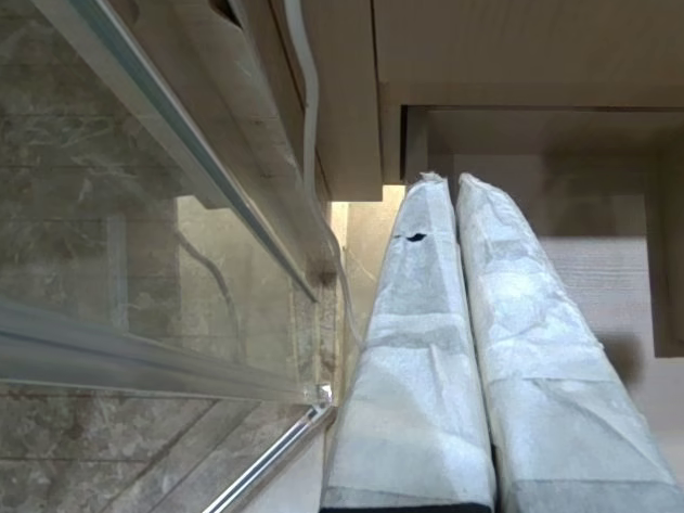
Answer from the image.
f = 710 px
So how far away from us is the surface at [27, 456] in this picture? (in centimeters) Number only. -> 85.8
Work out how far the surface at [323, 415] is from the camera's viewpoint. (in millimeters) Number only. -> 832
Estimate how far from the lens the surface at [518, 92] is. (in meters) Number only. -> 0.510
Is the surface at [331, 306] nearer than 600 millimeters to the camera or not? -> Nope.
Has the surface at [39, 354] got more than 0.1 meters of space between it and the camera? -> Yep.
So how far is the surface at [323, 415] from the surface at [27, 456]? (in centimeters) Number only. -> 35.3
